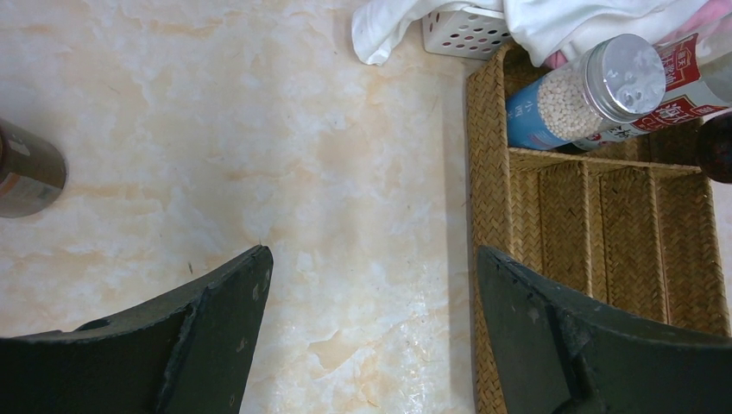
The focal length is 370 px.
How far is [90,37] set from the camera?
0.29 meters

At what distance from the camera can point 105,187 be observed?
28.4 cm

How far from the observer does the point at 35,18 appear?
284mm

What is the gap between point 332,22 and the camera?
0.35 metres

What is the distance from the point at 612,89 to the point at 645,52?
0.04 m

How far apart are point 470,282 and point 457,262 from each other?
2.4cm

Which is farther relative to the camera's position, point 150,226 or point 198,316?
point 150,226

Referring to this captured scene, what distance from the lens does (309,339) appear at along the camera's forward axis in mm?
314

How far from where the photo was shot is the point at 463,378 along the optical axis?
1.144 feet

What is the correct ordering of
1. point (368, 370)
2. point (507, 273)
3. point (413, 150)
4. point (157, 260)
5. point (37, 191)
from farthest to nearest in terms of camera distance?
point (413, 150) → point (368, 370) → point (157, 260) → point (37, 191) → point (507, 273)

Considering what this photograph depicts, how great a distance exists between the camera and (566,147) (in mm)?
400

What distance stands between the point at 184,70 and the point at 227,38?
47 millimetres

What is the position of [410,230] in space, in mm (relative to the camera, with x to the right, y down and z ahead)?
(36, 22, 351)

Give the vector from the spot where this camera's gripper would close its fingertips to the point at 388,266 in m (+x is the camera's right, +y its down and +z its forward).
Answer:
(0.014, 0.034, 0.192)

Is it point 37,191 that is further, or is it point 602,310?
point 37,191

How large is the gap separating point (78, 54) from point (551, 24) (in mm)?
371

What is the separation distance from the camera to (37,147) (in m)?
0.24

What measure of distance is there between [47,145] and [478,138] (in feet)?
1.13

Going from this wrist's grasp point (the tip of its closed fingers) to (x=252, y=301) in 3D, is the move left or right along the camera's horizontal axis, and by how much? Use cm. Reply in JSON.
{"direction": "left", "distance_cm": 4.1}

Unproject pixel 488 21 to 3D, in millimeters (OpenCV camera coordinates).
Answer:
(100, -159, 318)

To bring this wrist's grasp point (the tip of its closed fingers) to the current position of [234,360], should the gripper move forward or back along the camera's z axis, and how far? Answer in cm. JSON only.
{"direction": "back", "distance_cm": 3.9}

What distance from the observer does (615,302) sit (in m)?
0.40

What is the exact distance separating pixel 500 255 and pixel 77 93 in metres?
0.33

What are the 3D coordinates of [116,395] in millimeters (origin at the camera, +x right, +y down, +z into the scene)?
(-42, 31, 61)

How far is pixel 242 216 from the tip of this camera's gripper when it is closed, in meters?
0.19

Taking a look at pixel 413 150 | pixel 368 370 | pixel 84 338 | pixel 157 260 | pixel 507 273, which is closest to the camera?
pixel 84 338

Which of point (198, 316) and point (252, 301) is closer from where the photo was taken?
point (198, 316)
